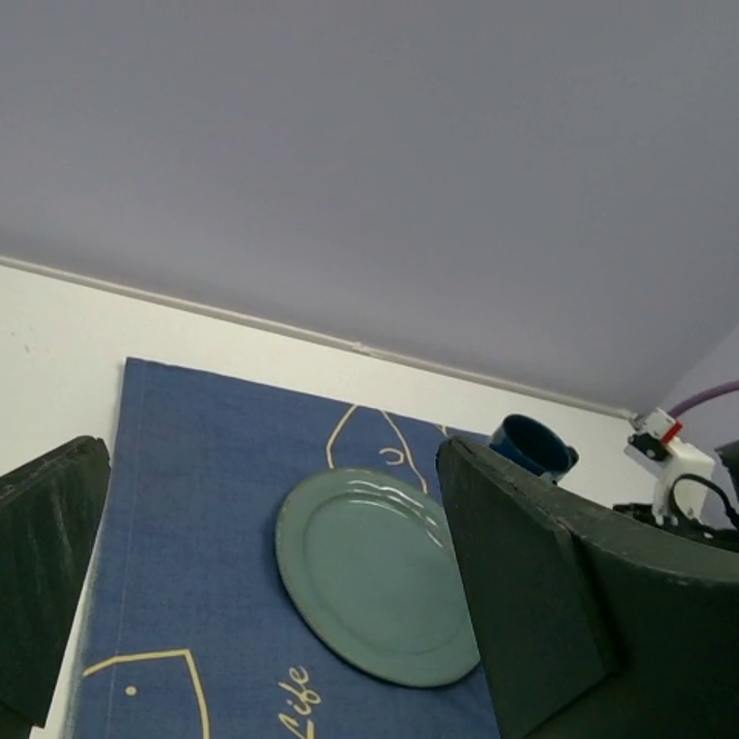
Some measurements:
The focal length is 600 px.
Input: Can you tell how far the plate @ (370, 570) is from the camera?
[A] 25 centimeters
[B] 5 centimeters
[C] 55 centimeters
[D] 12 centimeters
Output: [C]
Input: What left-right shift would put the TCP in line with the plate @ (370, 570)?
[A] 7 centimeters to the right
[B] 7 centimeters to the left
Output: [A]
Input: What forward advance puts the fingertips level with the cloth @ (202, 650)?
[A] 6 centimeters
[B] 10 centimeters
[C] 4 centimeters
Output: [C]
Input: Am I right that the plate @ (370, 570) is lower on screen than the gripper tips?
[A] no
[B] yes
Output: [B]
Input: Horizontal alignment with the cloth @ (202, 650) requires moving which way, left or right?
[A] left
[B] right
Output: [A]
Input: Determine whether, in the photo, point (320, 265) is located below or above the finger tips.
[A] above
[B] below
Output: [A]
